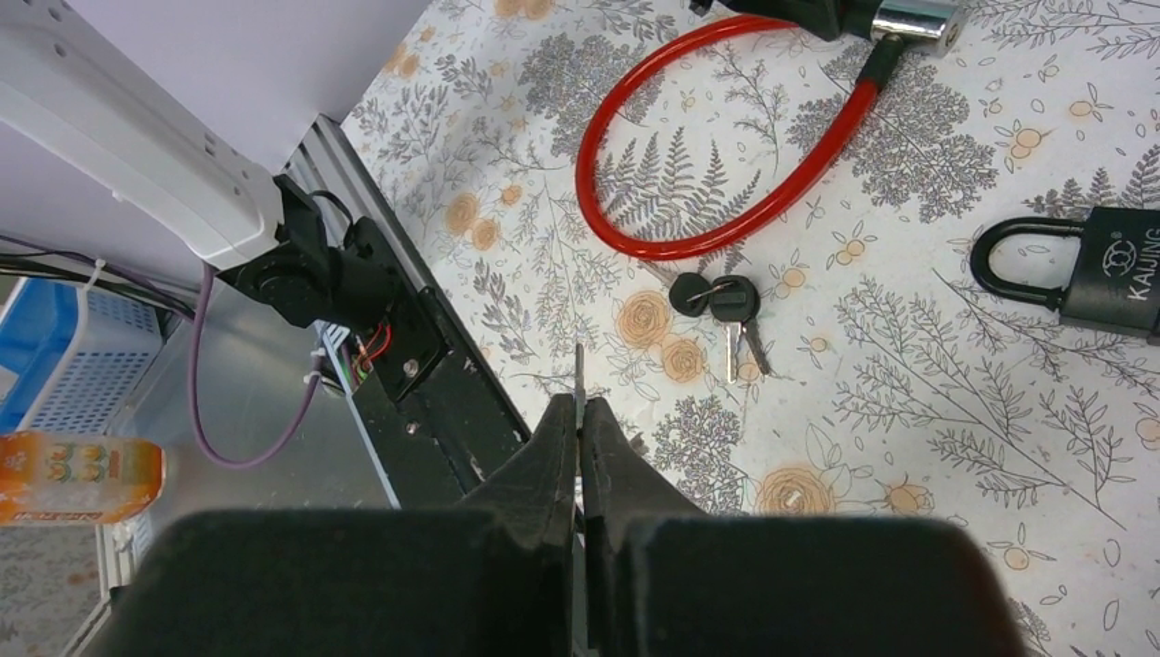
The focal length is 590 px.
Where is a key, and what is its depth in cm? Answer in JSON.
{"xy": [735, 300], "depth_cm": 34.8}
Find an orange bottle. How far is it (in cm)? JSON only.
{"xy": [78, 479], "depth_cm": 60.6}
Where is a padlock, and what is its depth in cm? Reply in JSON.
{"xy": [1110, 297], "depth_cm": 24.7}
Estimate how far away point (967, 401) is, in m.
0.28
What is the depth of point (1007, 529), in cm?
26.5
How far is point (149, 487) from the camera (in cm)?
66.3
